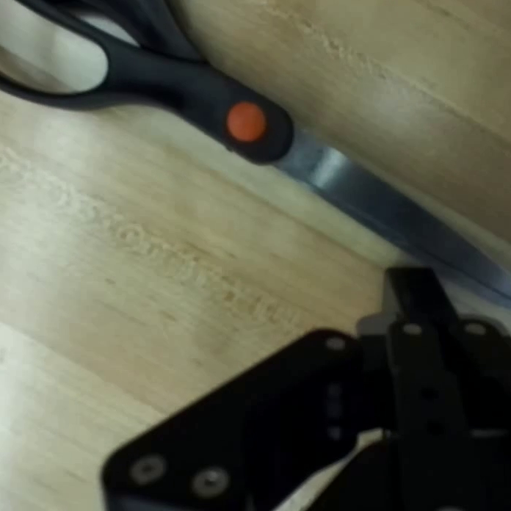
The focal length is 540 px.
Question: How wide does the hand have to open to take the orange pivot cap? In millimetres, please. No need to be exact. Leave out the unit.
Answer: 11

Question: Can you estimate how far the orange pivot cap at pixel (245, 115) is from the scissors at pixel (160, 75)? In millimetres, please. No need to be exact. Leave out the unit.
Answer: 28

